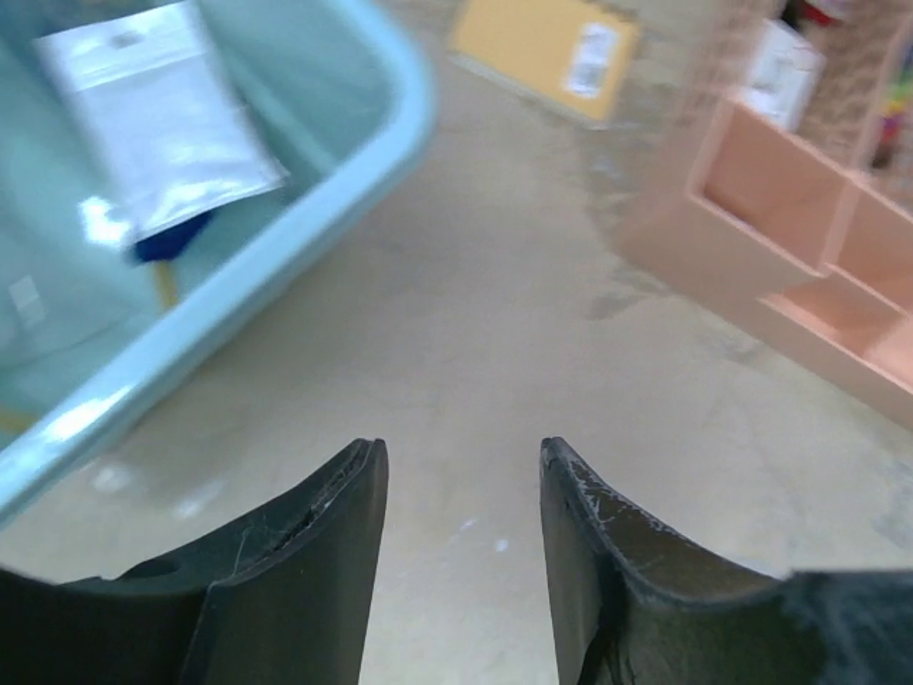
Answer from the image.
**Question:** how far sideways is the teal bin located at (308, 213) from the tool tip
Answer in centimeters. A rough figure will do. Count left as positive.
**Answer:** +5

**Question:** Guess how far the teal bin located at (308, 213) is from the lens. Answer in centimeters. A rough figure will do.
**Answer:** 18

